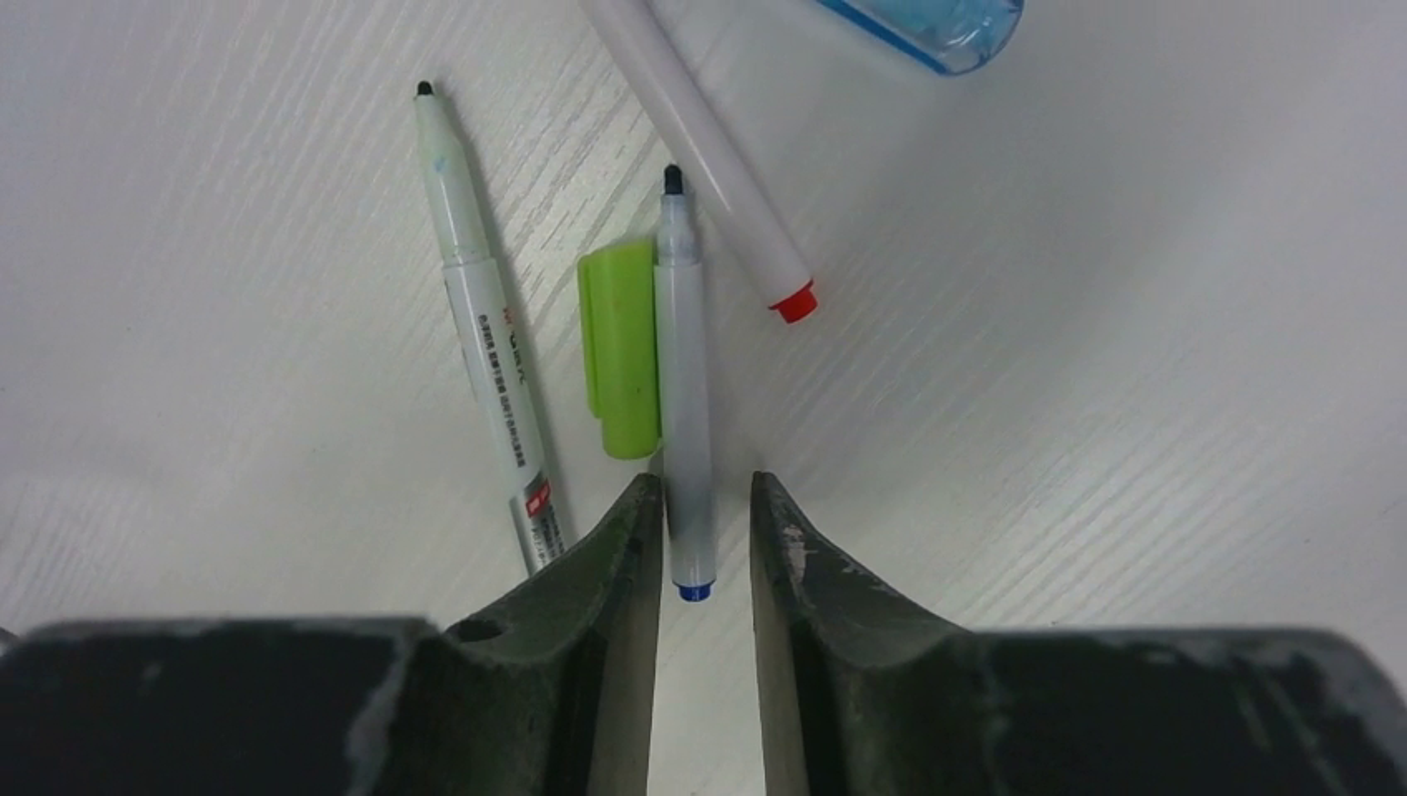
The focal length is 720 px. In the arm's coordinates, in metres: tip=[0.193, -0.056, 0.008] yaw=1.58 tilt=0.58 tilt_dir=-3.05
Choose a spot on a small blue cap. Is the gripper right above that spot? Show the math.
Small blue cap: at (696, 592)
Going straight down, the gripper lands at: (705, 489)
Error right in the image ≈ -0.002 m
Error up in the image ≈ -0.024 m
Image right, in the arm's axes = (cos(yaw), sin(yaw)) = (cos(1.58), sin(1.58)) = (-0.009, 1.000)
Image up, in the arm's axes = (-sin(yaw), cos(yaw)) = (-1.000, -0.009)
Move = error right × image right + error up × image up = -0.002 × (-0.009, 1.000) + (-0.024) × (-1.000, -0.009) = (0.024, -0.002) m
Goal = tip + move = (0.193, -0.056) + (0.024, -0.002) = (0.217, -0.058) m
Length of the move = √(0.024² + (-0.002)²) = 0.024 m
Lined up (within 0.02 m)? 0.024 ≥ 0.02, so no
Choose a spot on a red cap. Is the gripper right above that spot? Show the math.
Red cap: at (793, 307)
Going straight down, the gripper lands at: (705, 489)
Error right in the image ≈ 0.017 m
Error up in the image ≈ 0.039 m
Image right, in the arm's axes = (cos(yaw), sin(yaw)) = (cos(1.58), sin(1.58)) = (-0.009, 1.000)
Image up, in the arm's axes = (-sin(yaw), cos(yaw)) = (-1.000, -0.009)
Move = error right × image right + error up × image up = 0.017 × (-0.009, 1.000) + 0.039 × (-1.000, -0.009) = (-0.039, 0.017) m
Goal = tip + move = (0.193, -0.056) + (-0.039, 0.017) = (0.154, -0.039) m
Length of the move = √((-0.039)² + 0.017²) = 0.043 m
Lined up (within 0.02 m)? 0.043 ≥ 0.02, so no
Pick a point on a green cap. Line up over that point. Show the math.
Green cap: at (613, 272)
Going straight down, the gripper lands at: (705, 489)
Error right in the image ≈ -0.016 m
Error up in the image ≈ 0.046 m
Image right, in the arm's axes = (cos(yaw), sin(yaw)) = (cos(1.58), sin(1.58)) = (-0.009, 1.000)
Image up, in the arm's axes = (-sin(yaw), cos(yaw)) = (-1.000, -0.009)
Move = error right × image right + error up × image up = -0.016 × (-0.009, 1.000) + 0.046 × (-1.000, -0.009) = (-0.046, -0.016) m
Goal = tip + move = (0.193, -0.056) + (-0.046, -0.016) = (0.147, -0.072) m
Length of the move = √((-0.046)² + (-0.016)²) = 0.049 m
Lined up to begin with (within 0.02 m)? 0.049 ≥ 0.02, so no
